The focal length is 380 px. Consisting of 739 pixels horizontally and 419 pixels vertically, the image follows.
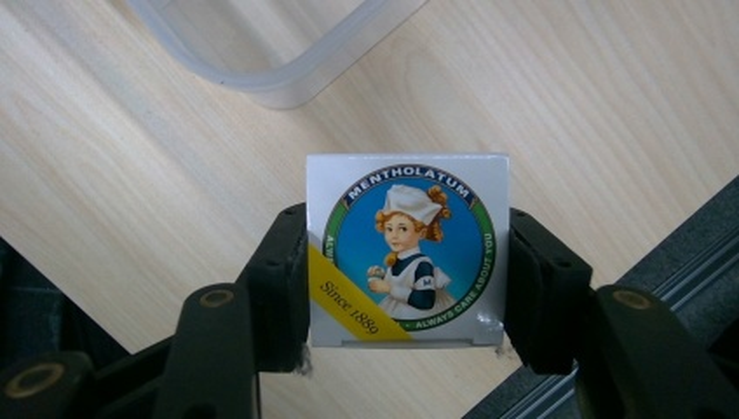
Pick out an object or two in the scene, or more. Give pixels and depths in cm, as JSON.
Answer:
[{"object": "small silver Mentholatum box", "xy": [405, 250], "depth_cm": 8.4}]

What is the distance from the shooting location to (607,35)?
24.8cm

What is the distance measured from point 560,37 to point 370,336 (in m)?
0.246

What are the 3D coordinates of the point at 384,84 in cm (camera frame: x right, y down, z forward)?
(1.0, -7.8, 23.8)

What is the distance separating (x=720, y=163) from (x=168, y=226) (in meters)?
0.378

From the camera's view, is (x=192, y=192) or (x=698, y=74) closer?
(x=192, y=192)

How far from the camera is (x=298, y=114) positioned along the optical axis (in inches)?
9.23

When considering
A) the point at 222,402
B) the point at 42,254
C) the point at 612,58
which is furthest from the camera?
the point at 612,58

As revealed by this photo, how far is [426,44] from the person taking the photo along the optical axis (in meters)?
0.237

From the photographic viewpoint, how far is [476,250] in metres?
0.085

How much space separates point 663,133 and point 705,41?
0.066 meters

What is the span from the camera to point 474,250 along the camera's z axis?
3.33 inches

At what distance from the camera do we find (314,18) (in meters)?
0.228

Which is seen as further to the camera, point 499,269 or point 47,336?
point 47,336

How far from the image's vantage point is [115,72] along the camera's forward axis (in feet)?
0.722

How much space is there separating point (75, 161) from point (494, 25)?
0.886 ft

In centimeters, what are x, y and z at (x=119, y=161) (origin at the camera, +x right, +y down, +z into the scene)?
(-15.0, -2.9, 22.7)

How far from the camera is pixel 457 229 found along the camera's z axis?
8.4 cm
